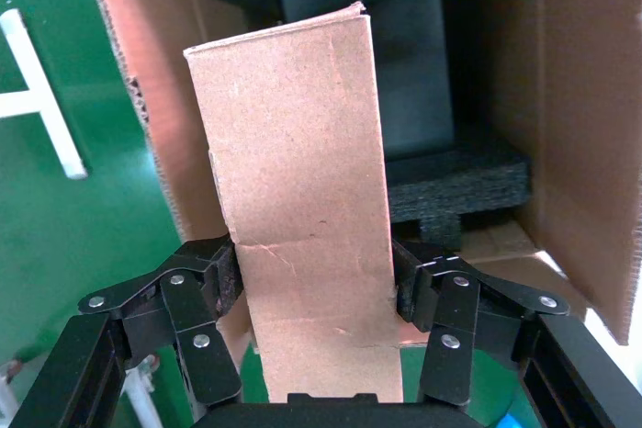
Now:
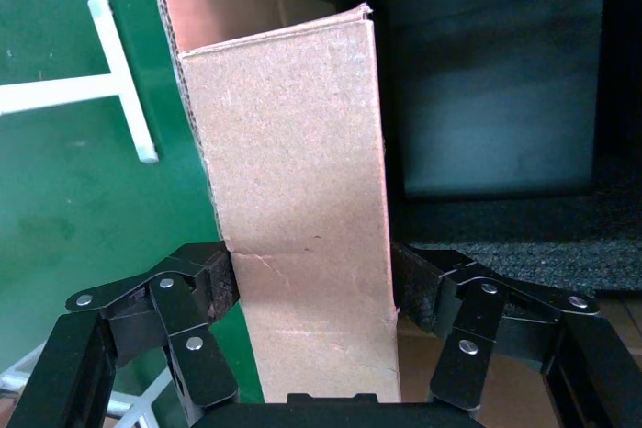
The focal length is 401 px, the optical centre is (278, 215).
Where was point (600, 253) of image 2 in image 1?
[457, 185]
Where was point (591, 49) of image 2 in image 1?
[437, 36]
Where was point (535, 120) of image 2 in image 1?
[407, 94]
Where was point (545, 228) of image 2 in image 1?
[420, 174]
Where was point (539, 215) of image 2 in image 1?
[417, 166]
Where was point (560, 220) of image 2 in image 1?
[432, 168]
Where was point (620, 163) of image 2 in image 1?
[475, 125]
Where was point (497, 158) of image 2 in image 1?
[384, 127]
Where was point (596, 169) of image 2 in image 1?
[459, 132]
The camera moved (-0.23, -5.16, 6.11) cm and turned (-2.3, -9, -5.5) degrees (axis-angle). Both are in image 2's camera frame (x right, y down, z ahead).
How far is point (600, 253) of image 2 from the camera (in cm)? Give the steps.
In image 1: (457, 185)
Lens distortion: small
With the camera's turn undone = (457, 185) rotated by (2.3, 9, 5.5) degrees = (543, 187)
Parallax in y = 187 - 253 = -66 px
Pixels from centre = 187 - 215 = -28 px
Depth = (focal length · move down - pixels from centre · move ahead) / parallax = (401 · (-5.16) - (-28) · 6.11) / (-66) = (-2069.16 - (-171.08)) / (-66) = -1898.08 / (-66) = 28.8 cm
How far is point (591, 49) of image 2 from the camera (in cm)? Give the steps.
In image 1: (437, 36)
Lens distortion: small
With the camera's turn undone = (437, 36) rotated by (2.3, 9, 5.5) degrees = (539, 21)
Parallax in x = 539 - 591 = -52 px
Pixels from centre = 539 - 278 = 261 px
Depth = (focal length · move right - pixels from centre · move ahead) / parallax = (401 · (-0.23) - 261 · 6.11) / (-52) = (-92.23 - 1594.71) / (-52) = -1686.94 / (-52) = 32.4 cm
